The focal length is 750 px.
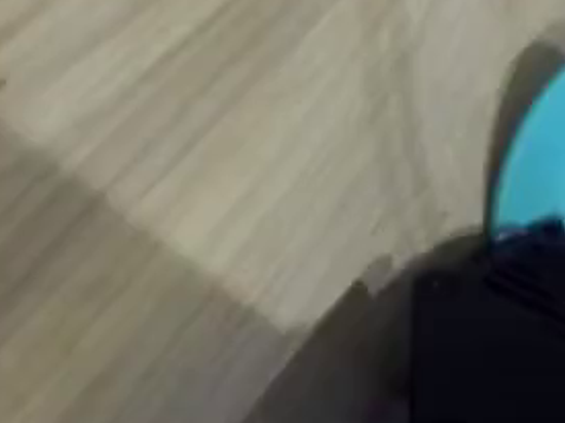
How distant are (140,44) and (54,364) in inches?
1.89

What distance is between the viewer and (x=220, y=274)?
13.1 cm

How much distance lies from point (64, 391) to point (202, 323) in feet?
0.08

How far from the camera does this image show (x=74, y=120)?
4.34 inches

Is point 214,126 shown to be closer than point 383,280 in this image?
Yes

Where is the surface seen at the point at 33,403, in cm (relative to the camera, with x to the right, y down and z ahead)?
(-3.3, 2.6, 11.0)

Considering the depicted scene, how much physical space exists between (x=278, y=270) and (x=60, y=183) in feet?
0.15

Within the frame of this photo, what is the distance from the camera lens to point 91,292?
0.11 metres

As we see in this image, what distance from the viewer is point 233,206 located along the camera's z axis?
131 millimetres

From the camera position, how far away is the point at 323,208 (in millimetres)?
147

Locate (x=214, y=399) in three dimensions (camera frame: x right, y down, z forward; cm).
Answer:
(-1.1, 3.2, 13.2)

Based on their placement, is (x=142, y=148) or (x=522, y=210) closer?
(x=142, y=148)

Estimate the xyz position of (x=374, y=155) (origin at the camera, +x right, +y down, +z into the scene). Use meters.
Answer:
(0.020, -0.012, 0.157)

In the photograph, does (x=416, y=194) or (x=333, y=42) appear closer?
(x=333, y=42)

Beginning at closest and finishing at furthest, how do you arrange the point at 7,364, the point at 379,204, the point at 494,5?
the point at 7,364 < the point at 379,204 < the point at 494,5

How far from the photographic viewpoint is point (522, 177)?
0.630 feet

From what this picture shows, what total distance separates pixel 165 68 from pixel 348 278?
59 millimetres

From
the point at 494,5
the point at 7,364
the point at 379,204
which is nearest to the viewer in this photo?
the point at 7,364

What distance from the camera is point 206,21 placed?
12.5 cm

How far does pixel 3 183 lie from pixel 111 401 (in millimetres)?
37

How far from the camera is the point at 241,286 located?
13.4 cm

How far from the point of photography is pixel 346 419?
15.7 centimetres

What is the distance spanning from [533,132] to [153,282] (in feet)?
0.37
